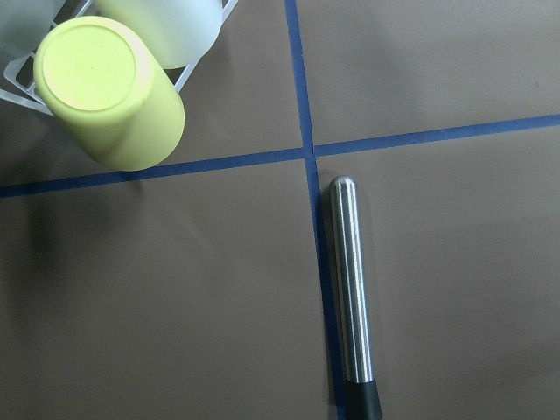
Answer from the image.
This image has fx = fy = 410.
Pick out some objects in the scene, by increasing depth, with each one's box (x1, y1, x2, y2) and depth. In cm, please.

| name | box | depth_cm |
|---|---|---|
| yellow cup | [34, 17, 185, 171] | 19.9 |
| white cup | [95, 0, 222, 68] | 24.8 |
| white cup | [0, 0, 60, 64] | 27.4 |
| silver metal rod | [331, 177, 374, 383] | 34.5 |
| white wire rack | [0, 0, 238, 115] | 35.2 |

